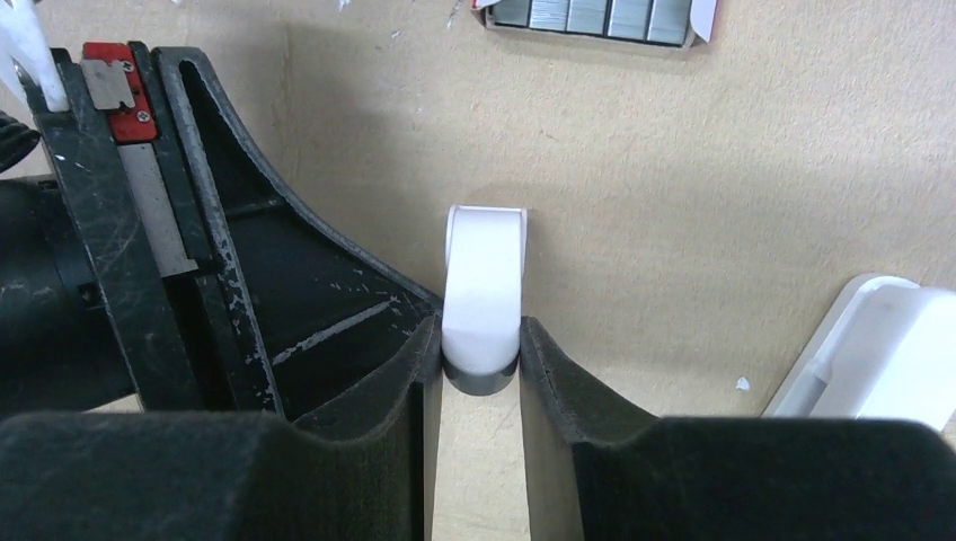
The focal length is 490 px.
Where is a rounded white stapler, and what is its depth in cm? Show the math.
Position in the image: (485, 271)
Opposite edges: (477, 395), (488, 207)
Apparent span = sqrt((488 - 477)^2 + (395 - 207)^2) = 188 px
Actual span ≈ 6.0 cm
Distance from the camera = focal length * actual span / apparent span = 490 * 6.0 / 188 = 15.6 cm
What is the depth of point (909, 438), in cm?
3.4
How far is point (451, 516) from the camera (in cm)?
21.8
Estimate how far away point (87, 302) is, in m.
0.100
